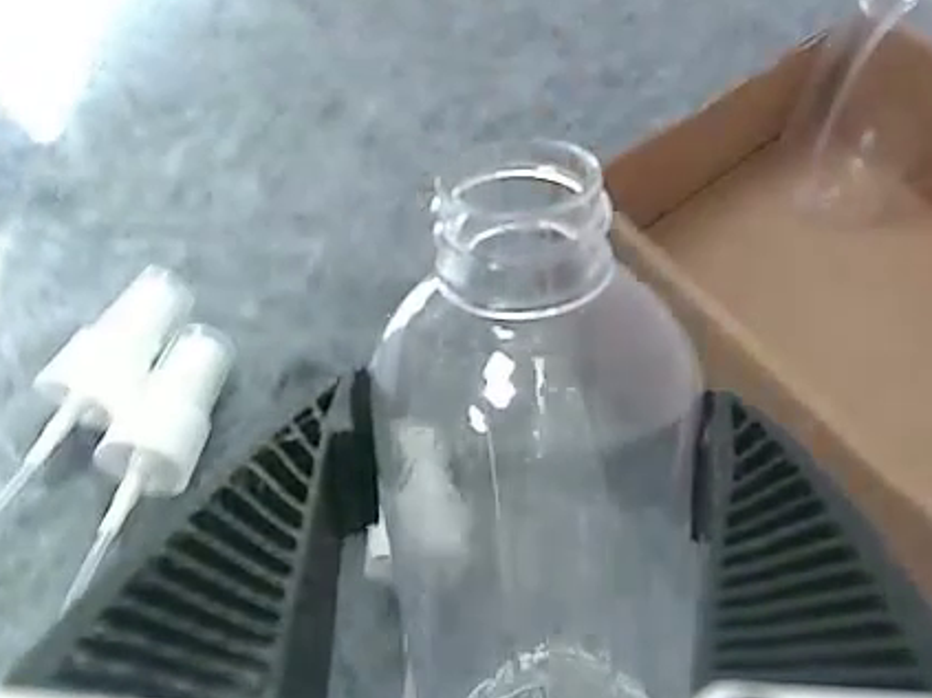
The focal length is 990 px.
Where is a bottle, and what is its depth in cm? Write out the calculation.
Pixel: (536, 382)
Opposite edges: (377, 440), (695, 440)
Apparent size = 695 - 377 = 318 px
Real size ≈ 4.0 cm
Distance from the camera = focal length · real size / apparent size = 990 · 4.0 / 318 = 12.5 cm
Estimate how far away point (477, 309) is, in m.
0.118
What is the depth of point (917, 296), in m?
0.309
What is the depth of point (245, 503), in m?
0.101
